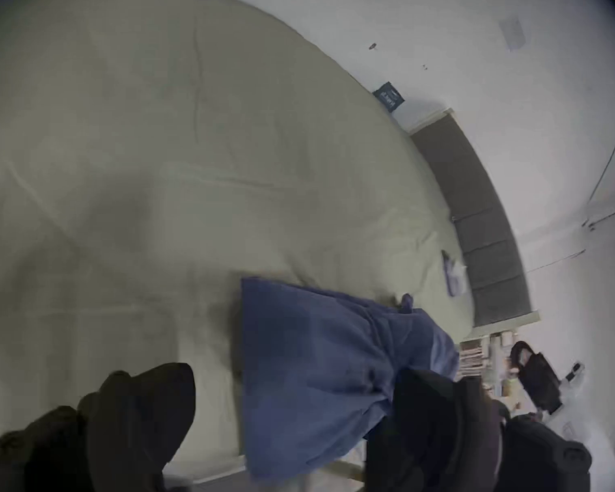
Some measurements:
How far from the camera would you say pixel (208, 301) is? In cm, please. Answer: 14.1 centimetres or so.
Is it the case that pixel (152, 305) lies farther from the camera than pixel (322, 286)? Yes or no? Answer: no
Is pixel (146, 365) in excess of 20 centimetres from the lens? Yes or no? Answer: no
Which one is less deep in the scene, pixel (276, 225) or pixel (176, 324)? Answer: Looks like pixel (176, 324).
